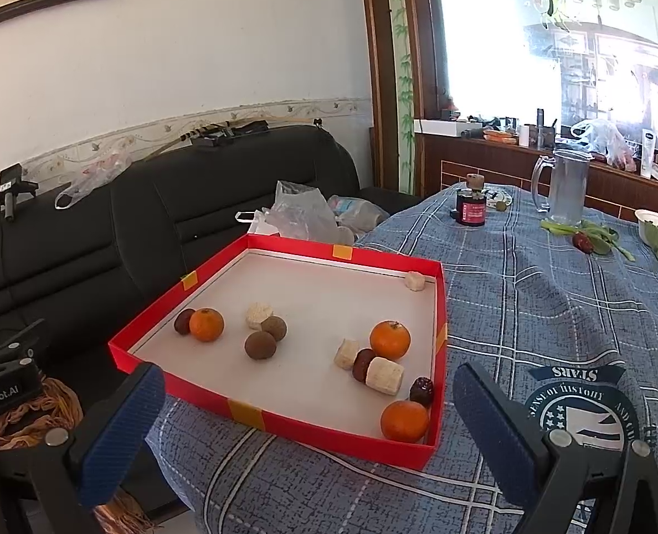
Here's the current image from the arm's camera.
If you measured from the camera, would the red tray at <279, 421> or the table at <589, 324> be closer?
[A] the table
[B] the red tray
[B]
If you measured from the camera, would the small dark jar at <471, 208> or the spot at <104, 71> be closer?
[A] the spot at <104, 71>
[B] the small dark jar at <471, 208>
[B]
If you measured from the camera, would the spot at <335, 116> or the dark date at <185, 321> be closer?
[A] the spot at <335, 116>
[B] the dark date at <185, 321>
[B]
If you measured from the camera, would the spot at <220, 385> or the spot at <251, 501> be closer?
[A] the spot at <251, 501>
[B] the spot at <220, 385>
[A]
